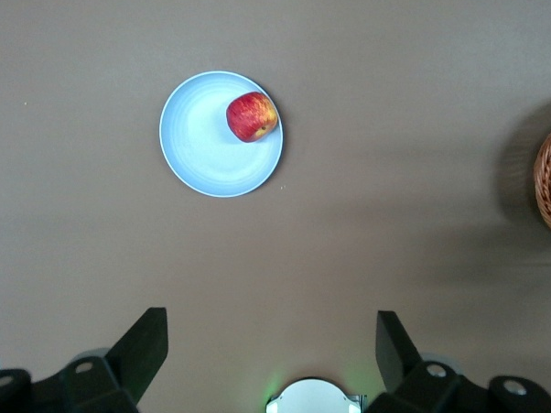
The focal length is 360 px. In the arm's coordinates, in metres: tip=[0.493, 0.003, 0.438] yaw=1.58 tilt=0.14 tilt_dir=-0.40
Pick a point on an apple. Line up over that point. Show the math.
Apple: at (252, 115)
Spot straight below the gripper: (303, 177)
Error right in the picture ≈ -0.070 m
Error up in the picture ≈ 0.102 m
Picture right, in the arm's axes = (cos(yaw), sin(yaw)) = (cos(1.58), sin(1.58)) = (-0.009, 1.000)
Picture up, in the arm's axes = (-sin(yaw), cos(yaw)) = (-1.000, -0.009)
Move = error right × picture right + error up × picture up = -0.070 × (-0.009, 1.000) + 0.102 × (-1.000, -0.009) = (-0.101, -0.071) m
Goal = tip + move = (0.493, 0.003) + (-0.101, -0.071) = (0.392, -0.068) m
Length of the move = √((-0.101)² + (-0.071)²) = 0.123 m
Already lined up (within 0.02 m)? 0.123 ≥ 0.02, so no
